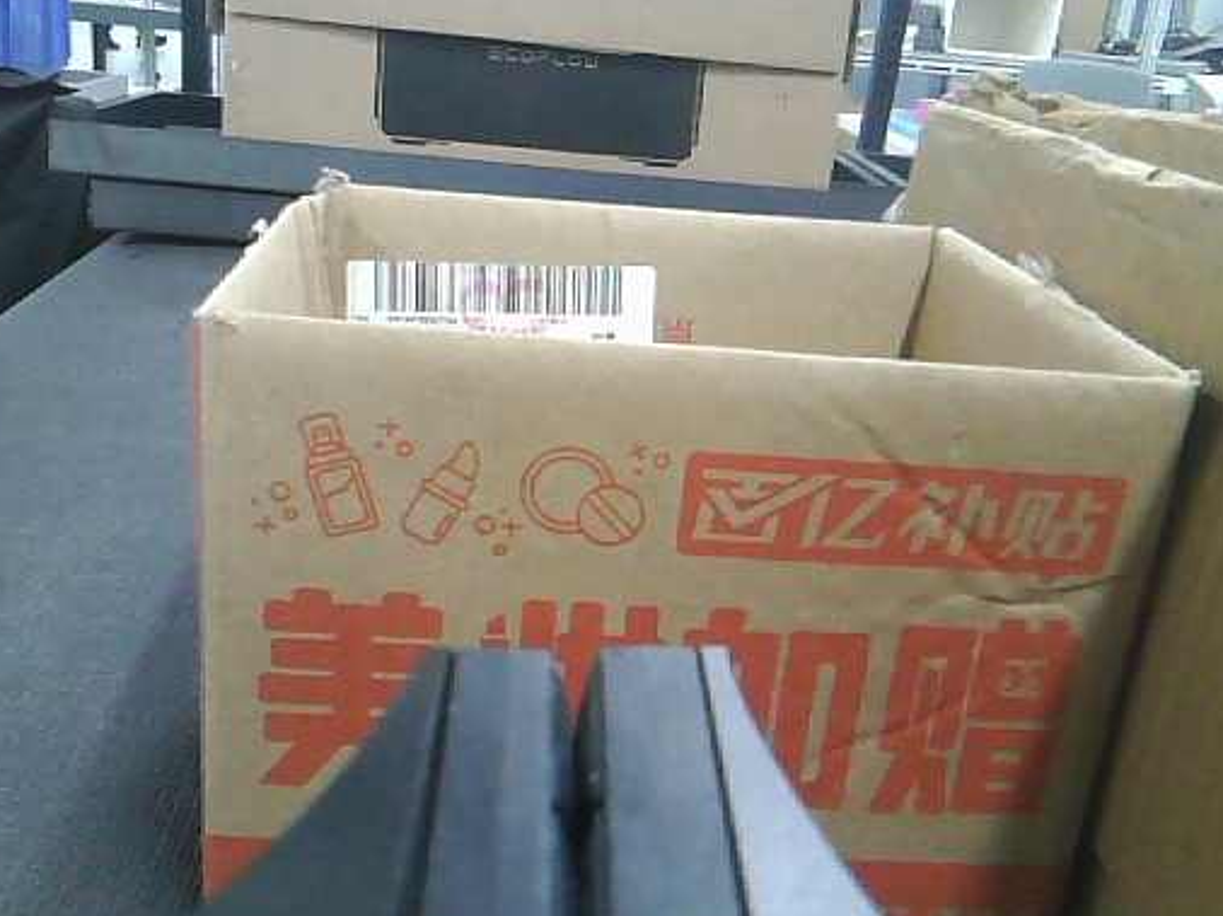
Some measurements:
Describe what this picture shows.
An open cardboard box with red Chinese lettering stands on a dark surface behind a pair of black gripper fingers, with more cardboard boxes around it.
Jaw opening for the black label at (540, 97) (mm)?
73
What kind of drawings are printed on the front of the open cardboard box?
It has red outline drawings of cosmetics, including a bottle and a lipstick.
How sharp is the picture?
Slightly soft and grainy
